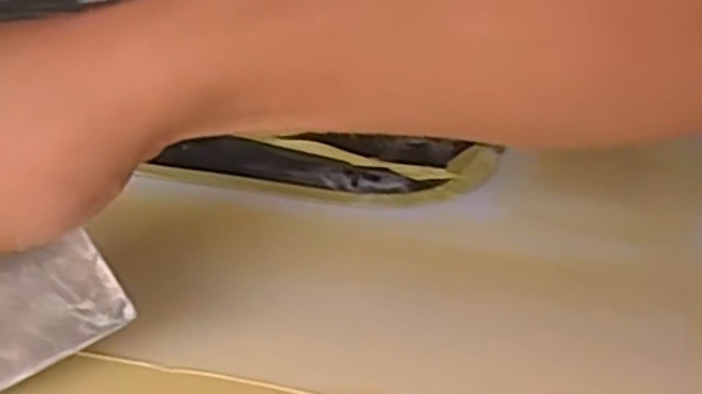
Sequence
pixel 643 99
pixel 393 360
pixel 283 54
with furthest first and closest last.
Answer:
pixel 393 360, pixel 643 99, pixel 283 54

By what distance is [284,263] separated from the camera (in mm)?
394

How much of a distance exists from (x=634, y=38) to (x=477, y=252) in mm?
174

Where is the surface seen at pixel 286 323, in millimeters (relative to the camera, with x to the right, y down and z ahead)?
(-28, 55, 358)

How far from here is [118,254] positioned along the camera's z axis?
39.1 centimetres

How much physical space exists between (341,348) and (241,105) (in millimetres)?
135

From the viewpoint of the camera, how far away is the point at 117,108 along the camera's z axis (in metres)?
0.23

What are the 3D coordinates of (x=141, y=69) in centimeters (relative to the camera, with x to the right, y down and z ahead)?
(-5.9, -3.6, 23.4)

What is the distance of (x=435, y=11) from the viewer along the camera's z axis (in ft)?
0.80

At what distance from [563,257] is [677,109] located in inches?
5.89

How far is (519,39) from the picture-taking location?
25.1 cm

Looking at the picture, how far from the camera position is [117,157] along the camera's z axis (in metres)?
0.24

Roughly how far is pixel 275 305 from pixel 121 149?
0.15 metres

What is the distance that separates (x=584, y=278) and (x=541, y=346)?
0.06 metres

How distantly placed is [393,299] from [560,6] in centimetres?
16.8

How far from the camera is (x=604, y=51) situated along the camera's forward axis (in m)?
0.26

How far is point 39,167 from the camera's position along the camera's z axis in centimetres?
23.2

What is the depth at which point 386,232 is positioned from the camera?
1.380 ft

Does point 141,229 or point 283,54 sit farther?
point 141,229

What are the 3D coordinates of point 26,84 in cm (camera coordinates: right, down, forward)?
(-9.2, -3.2, 23.2)

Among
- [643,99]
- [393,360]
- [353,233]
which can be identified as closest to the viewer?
[643,99]

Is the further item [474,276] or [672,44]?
[474,276]
